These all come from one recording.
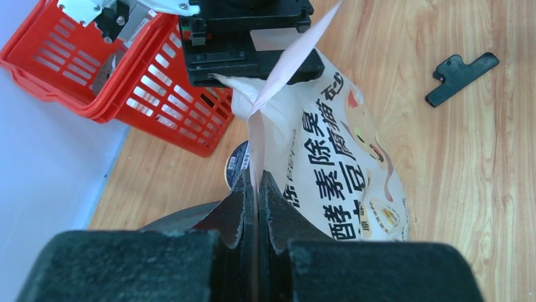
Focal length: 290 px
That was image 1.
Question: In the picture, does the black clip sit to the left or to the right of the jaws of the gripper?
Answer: right

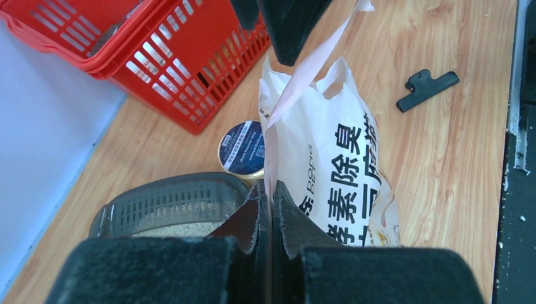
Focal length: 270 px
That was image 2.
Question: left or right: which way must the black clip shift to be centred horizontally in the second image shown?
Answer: left

